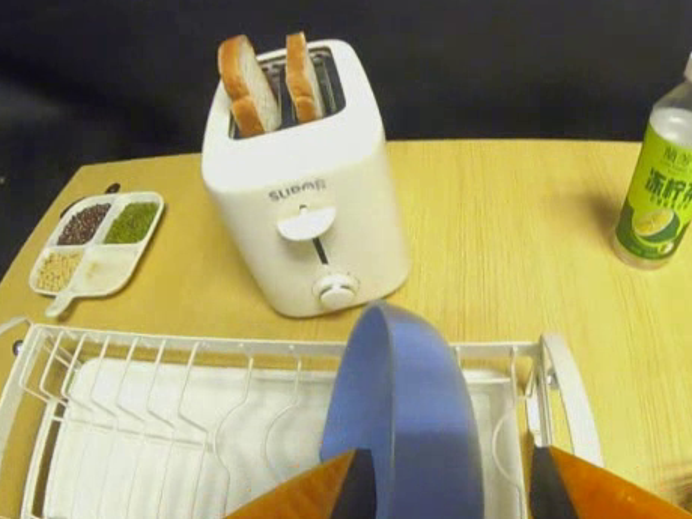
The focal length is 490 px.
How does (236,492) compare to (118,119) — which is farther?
(118,119)

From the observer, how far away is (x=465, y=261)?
1.347ft

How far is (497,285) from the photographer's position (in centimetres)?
38.6

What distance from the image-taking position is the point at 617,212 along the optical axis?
0.42m

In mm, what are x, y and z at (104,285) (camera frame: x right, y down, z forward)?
(-242, 28, 447)

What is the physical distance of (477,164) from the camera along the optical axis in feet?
1.63

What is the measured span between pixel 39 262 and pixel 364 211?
414mm

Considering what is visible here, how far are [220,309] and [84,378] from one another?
0.15 metres

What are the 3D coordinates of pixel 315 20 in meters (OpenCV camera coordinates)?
(-0.045, -0.284, 0.461)

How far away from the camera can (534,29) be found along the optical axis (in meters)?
0.45

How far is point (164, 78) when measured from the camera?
52.3 cm

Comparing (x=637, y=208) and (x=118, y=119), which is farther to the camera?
(x=118, y=119)

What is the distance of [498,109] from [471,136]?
0.05 meters

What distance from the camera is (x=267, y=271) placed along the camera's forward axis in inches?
13.37

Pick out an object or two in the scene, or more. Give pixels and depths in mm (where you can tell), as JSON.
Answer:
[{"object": "bottle", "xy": [673, 164], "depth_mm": 279}, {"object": "blue plate", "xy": [406, 480]}, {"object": "toaster", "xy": [307, 194], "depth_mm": 288}, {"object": "white wire dish rack", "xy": [143, 450]}, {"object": "table", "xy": [534, 209], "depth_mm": 439}]

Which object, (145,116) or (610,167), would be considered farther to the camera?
(145,116)

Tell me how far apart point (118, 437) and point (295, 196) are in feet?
0.85

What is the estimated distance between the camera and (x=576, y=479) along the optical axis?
0.11 meters
